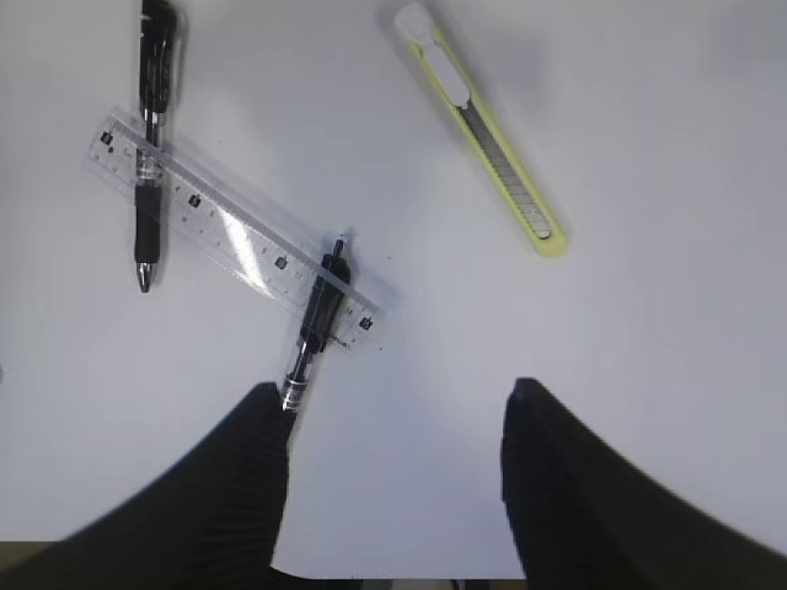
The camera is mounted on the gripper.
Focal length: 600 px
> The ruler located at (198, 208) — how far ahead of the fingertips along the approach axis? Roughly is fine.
177 millimeters
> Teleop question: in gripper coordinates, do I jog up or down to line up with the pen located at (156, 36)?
up
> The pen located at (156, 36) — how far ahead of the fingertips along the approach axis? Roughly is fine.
197 millimeters
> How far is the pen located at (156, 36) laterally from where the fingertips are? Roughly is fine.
left 101 millimeters
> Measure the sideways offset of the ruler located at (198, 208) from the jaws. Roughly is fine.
left 87 millimeters
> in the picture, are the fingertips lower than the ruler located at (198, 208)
yes
